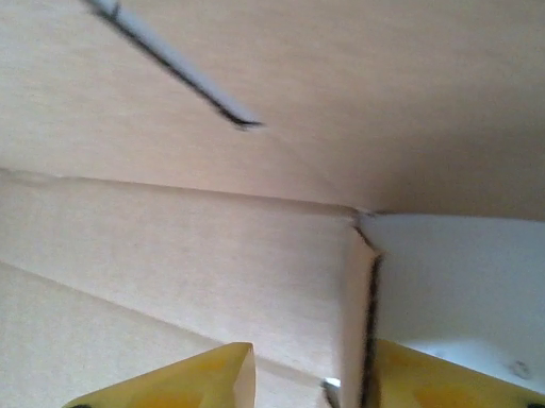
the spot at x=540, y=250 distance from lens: 91 mm
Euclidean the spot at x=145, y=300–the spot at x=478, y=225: 126 mm
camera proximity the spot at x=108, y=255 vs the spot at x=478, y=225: the spot at x=478, y=225
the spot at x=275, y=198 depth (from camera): 133 mm
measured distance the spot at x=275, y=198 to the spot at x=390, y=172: 52 mm
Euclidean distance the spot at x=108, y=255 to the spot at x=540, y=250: 161 mm
